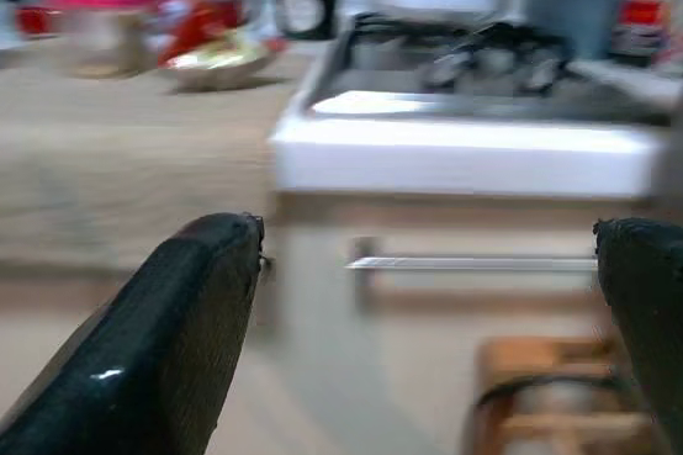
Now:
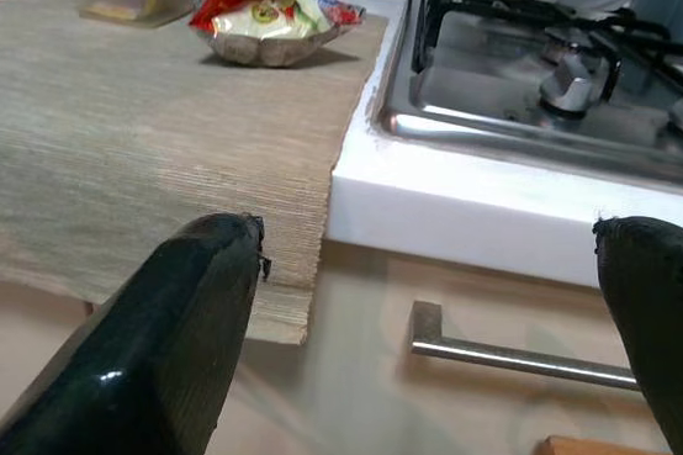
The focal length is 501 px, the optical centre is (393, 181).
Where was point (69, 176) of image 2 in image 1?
[90, 164]
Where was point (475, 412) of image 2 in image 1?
[421, 325]
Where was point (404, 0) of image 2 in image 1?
[331, 42]
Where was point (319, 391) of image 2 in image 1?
[297, 332]
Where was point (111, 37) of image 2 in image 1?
[96, 87]
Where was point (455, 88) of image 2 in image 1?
[363, 82]
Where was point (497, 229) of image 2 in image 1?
[397, 159]
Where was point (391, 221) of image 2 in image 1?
[323, 166]
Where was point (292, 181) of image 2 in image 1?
[248, 144]
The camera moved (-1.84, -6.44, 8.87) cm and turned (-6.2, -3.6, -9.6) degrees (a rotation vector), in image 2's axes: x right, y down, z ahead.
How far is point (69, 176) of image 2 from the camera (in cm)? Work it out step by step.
Match in image 1: (90, 164)
Lens distortion: small
With the camera's turn undone = (90, 164) rotated by (6.2, 3.6, 9.6) degrees = (139, 64)
Disparity in y = 64 - 176 = -112 px
Pixels from centre = 64 - 181 = -117 px
Depth = (focal length * move down - pixels from centre * move ahead) / disparity = (501 * (-6.44) - (-117) * 8.87) / (-112) = (-3226.44 - (-1037.79)) / (-112) = -2188.65 / (-112) = 19.5 cm
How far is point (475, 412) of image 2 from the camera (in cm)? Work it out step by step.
Match in image 1: (421, 325)
Lens distortion: small
With the camera's turn undone = (421, 325) rotated by (6.2, 3.6, 9.6) degrees = (432, 274)
Disparity in y = 274 - 412 = -138 px
Pixels from centre = 274 - 181 = 93 px
Depth = (focal length * move down - pixels from centre * move ahead) / disparity = (501 * (-6.44) - 93 * 8.87) / (-138) = (-3226.44 - 824.91) / (-138) = -4051.35 / (-138) = 29.4 cm
